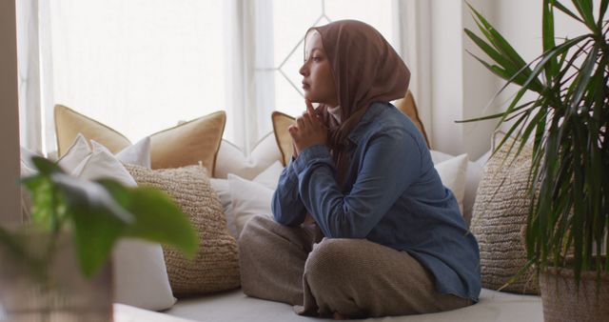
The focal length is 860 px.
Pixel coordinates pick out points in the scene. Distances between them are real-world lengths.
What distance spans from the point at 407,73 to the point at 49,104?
4.33 ft

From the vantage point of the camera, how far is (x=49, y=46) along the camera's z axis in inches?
122

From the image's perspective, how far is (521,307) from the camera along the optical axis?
8.29 ft

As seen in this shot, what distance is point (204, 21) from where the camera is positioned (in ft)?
11.7

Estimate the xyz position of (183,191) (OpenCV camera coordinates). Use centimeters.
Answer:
(-38, 10, 271)

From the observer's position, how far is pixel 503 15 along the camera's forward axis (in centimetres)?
375

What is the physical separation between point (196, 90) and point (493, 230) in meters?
1.40

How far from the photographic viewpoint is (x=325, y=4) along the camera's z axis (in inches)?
151

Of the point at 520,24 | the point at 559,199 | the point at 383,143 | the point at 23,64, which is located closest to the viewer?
the point at 559,199

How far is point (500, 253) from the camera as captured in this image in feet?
9.06

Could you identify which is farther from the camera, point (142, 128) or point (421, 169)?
point (142, 128)

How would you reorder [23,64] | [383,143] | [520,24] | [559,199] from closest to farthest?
1. [559,199]
2. [383,143]
3. [23,64]
4. [520,24]

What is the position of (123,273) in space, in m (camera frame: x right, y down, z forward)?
(-0.49, 0.30, 2.33)

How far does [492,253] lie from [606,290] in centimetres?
87

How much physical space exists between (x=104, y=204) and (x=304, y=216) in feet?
7.45

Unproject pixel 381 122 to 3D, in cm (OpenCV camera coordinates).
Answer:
(22, -11, 250)

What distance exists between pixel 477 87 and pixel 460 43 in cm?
21

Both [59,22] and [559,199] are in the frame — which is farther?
[59,22]

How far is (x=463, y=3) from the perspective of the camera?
12.2 ft

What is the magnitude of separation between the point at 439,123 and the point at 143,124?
1324mm

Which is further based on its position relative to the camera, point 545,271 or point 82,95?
point 82,95

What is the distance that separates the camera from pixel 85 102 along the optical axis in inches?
128

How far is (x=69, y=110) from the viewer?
118 inches
